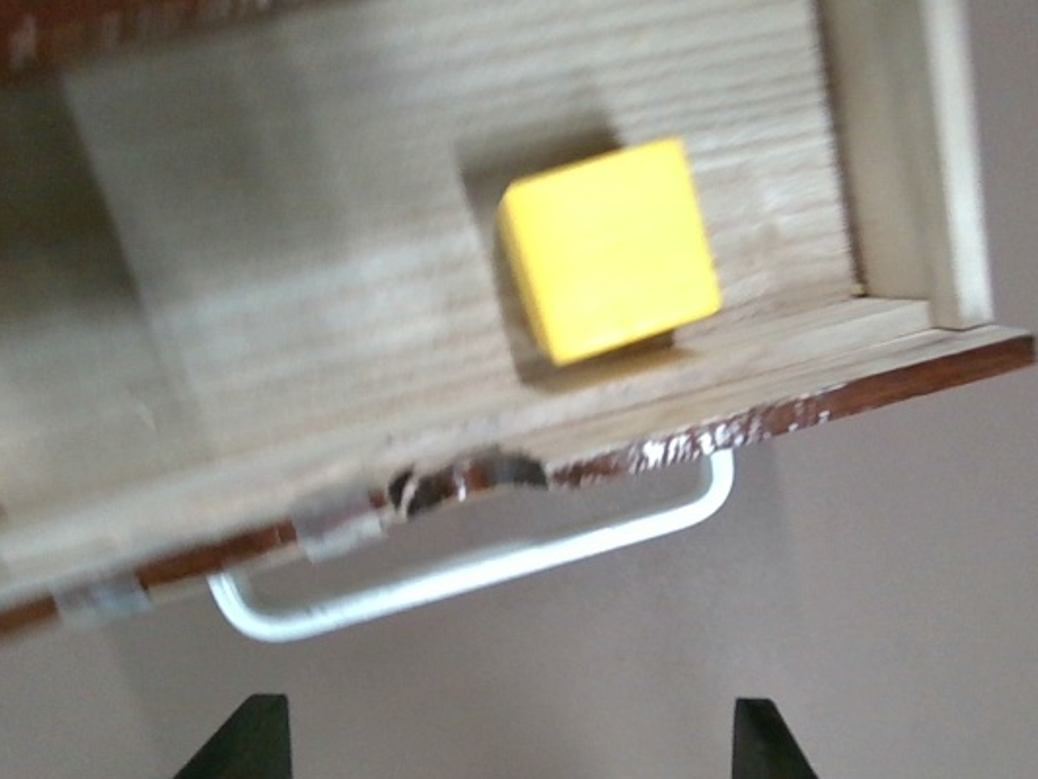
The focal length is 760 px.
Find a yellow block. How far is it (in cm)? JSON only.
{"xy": [602, 234], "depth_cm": 20.2}
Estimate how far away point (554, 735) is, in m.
0.416
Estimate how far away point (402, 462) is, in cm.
21.2
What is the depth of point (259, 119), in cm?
23.1
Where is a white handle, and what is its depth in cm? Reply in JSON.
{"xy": [503, 561], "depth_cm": 26.1}
